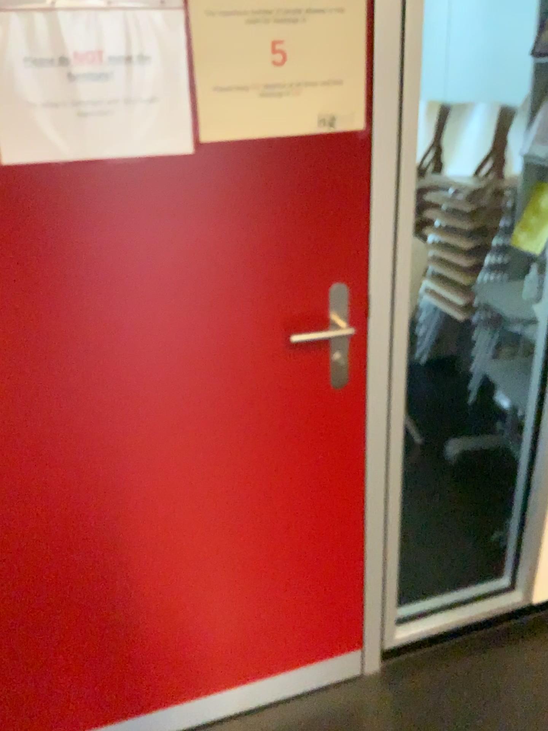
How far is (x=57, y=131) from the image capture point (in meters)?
0.97

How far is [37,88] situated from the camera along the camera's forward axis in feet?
3.07

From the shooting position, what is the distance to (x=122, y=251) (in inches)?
42.1

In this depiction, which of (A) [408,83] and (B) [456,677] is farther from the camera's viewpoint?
(B) [456,677]

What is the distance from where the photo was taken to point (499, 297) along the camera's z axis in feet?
8.69

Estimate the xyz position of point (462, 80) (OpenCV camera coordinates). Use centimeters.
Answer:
(87, -127, 284)

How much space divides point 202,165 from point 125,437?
0.53 metres

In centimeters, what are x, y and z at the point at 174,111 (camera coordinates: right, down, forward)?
(-16, -40, 100)

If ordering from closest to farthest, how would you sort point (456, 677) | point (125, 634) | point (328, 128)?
point (328, 128) → point (125, 634) → point (456, 677)

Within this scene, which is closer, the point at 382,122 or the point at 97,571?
the point at 382,122

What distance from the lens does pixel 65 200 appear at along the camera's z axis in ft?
3.31

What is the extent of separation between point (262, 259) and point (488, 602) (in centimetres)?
125

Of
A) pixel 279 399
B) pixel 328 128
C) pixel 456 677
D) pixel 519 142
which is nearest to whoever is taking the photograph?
pixel 328 128

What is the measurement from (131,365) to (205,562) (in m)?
0.52

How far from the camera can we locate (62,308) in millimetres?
1078

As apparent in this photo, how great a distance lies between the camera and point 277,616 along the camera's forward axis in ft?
5.00

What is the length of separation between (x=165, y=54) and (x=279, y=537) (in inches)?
39.9

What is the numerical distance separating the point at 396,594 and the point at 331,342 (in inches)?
42.2

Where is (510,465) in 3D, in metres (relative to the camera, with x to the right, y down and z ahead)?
(0.96, 0.44, 2.50)

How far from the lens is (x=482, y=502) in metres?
2.35

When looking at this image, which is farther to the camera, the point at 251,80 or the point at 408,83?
the point at 408,83

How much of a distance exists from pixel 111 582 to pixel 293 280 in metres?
0.76

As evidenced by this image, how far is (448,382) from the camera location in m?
3.19
